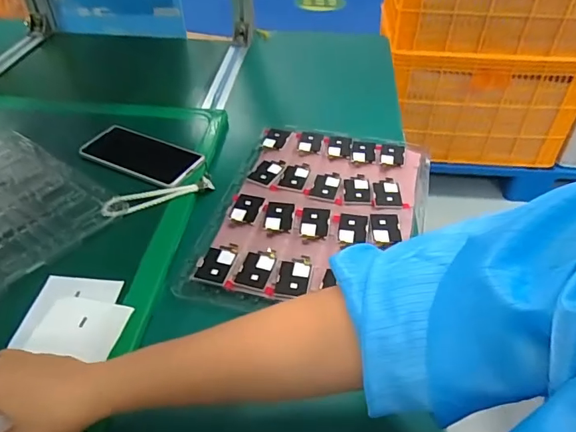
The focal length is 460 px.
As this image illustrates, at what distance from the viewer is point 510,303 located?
224mm

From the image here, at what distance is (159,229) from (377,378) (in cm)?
33.8

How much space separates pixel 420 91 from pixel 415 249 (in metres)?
1.23

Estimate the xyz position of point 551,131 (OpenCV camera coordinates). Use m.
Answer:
(0.874, -0.278, 1.490)

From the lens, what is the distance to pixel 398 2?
1.34 metres

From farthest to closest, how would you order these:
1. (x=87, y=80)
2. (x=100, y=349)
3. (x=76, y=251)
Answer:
(x=87, y=80) > (x=76, y=251) > (x=100, y=349)

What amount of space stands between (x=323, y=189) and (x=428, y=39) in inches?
38.17

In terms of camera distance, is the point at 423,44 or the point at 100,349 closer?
the point at 100,349

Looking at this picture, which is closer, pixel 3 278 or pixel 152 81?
pixel 3 278

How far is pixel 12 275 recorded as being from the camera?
1.511 ft

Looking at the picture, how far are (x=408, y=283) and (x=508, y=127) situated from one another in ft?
4.62

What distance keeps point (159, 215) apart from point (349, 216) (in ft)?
0.76

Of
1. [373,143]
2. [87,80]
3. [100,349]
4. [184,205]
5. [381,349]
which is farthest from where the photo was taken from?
[87,80]

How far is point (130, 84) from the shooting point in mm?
1146

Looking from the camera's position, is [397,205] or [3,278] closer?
[3,278]

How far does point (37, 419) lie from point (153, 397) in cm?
8.2

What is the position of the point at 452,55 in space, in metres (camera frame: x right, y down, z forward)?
(0.497, -0.485, 1.369)

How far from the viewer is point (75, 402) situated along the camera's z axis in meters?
0.32

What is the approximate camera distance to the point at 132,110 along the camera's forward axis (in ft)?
2.30

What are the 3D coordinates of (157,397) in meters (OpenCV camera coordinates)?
(-0.093, 0.129, 0.328)

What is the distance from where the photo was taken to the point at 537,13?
128.9 cm

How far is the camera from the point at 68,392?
32.8 centimetres

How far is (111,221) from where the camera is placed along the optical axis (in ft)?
1.76
